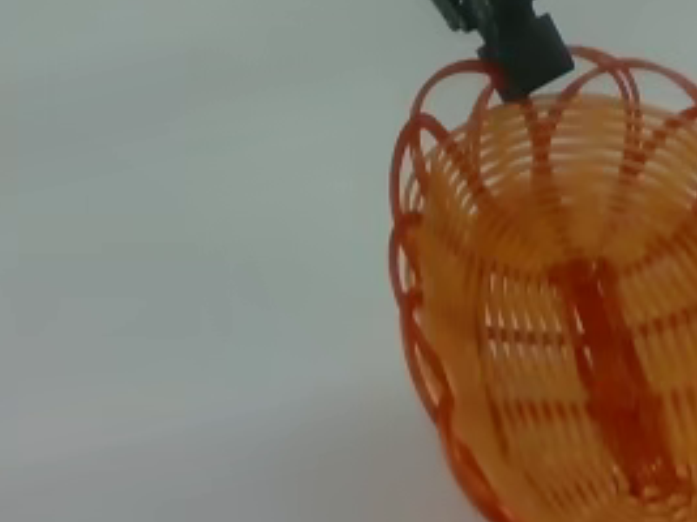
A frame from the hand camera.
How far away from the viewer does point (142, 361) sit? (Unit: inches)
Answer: 18.6 inches
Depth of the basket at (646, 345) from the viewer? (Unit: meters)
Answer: 0.425 meters
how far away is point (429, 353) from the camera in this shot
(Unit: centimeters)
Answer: 40.2 centimeters
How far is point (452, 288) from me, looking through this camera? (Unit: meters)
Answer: 0.417 meters
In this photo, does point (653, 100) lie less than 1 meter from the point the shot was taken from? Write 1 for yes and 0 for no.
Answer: 1
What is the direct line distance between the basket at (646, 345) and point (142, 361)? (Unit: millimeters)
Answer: 149 millimeters
